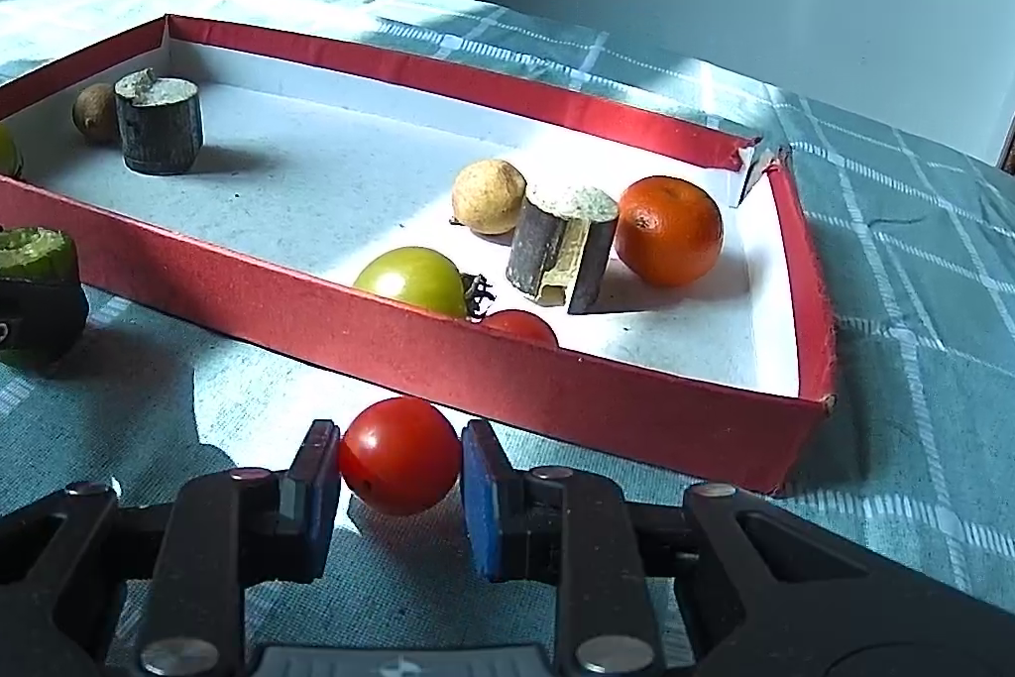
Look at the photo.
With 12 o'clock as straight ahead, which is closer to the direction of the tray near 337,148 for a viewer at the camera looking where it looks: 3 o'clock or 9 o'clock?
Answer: 9 o'clock
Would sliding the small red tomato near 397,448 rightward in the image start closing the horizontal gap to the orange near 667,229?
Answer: Yes
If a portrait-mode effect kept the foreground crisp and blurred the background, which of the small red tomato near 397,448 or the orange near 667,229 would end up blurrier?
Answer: The orange
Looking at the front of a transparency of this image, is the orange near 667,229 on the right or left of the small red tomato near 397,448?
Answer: Right
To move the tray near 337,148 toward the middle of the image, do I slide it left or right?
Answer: Right
